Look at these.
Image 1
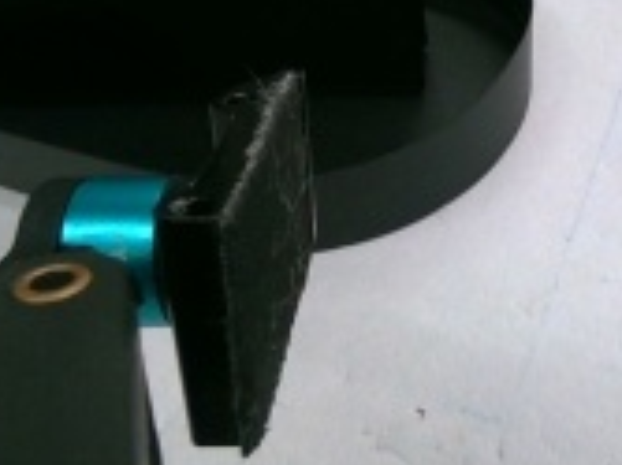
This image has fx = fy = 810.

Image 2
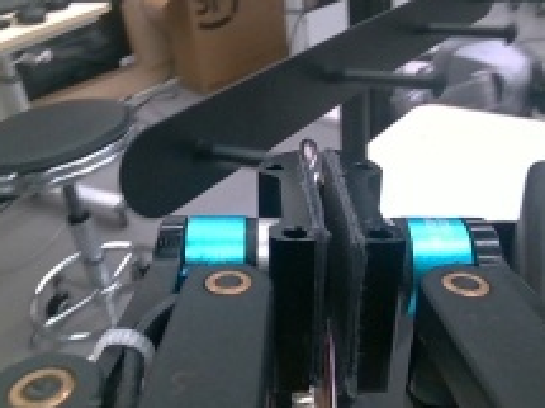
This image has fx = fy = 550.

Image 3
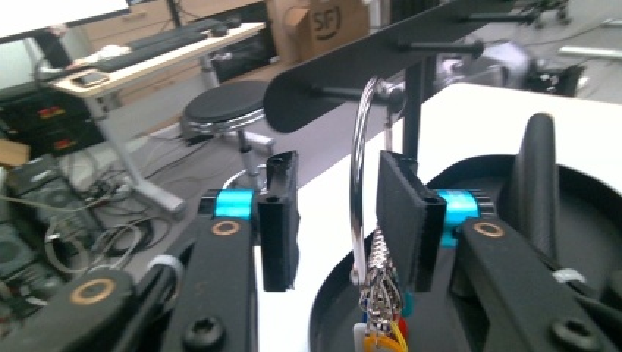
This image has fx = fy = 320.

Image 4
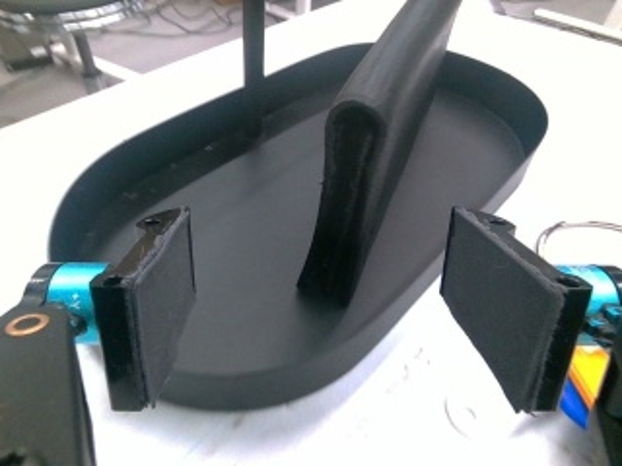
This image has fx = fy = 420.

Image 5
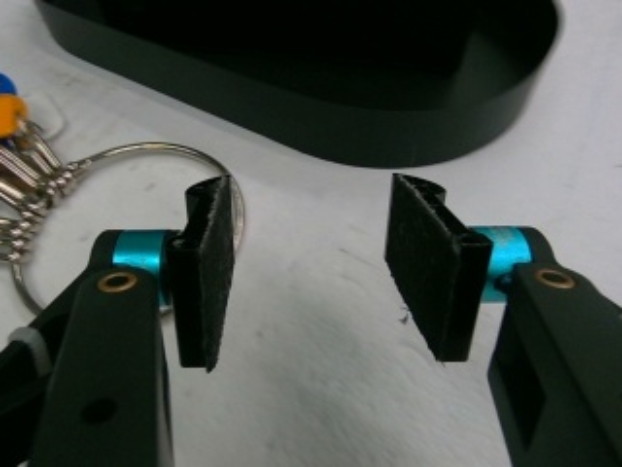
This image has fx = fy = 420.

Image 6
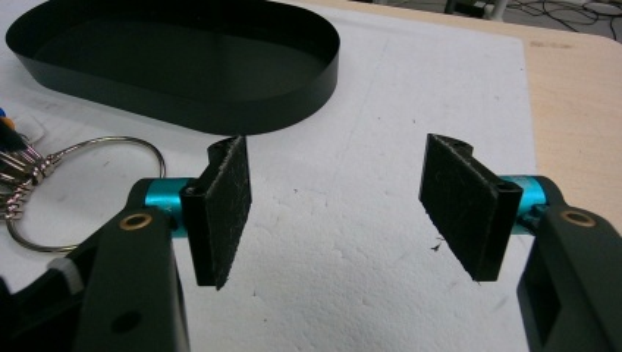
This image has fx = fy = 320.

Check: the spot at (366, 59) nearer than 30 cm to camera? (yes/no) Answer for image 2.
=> yes
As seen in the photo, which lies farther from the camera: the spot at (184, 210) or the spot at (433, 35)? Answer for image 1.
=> The spot at (433, 35) lies farther out.
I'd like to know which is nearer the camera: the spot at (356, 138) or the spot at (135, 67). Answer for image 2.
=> The spot at (356, 138) is closer.
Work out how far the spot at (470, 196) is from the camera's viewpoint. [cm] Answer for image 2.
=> Approximately 45.1 cm.
